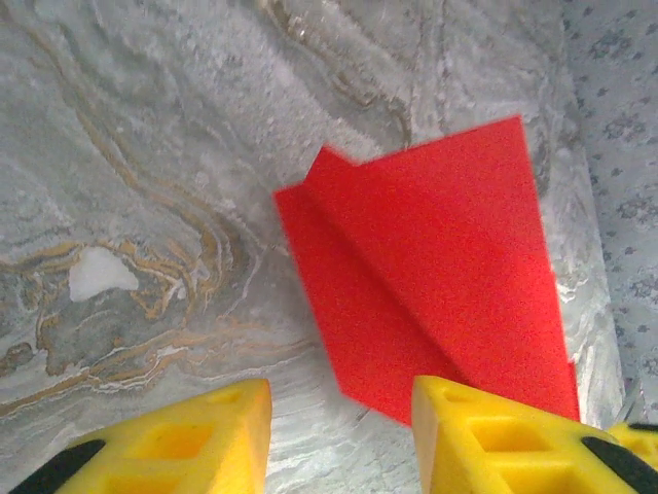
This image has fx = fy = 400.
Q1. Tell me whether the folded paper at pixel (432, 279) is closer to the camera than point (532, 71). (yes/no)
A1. Yes

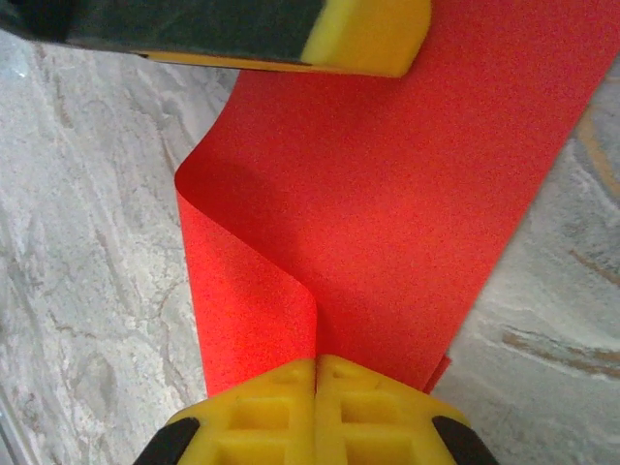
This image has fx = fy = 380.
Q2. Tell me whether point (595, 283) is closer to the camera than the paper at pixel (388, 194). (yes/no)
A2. Yes

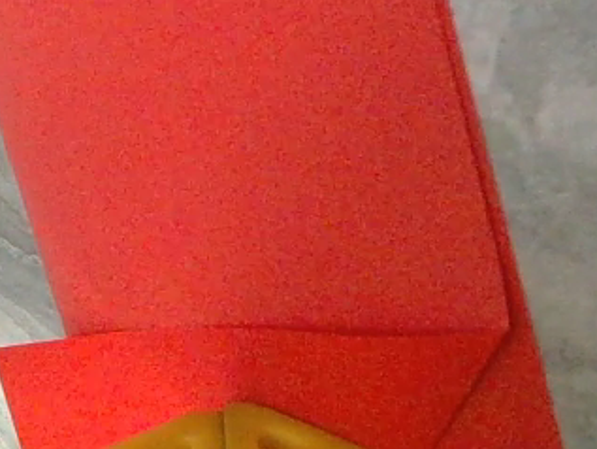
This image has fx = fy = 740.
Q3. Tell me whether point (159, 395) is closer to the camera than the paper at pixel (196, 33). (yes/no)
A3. No

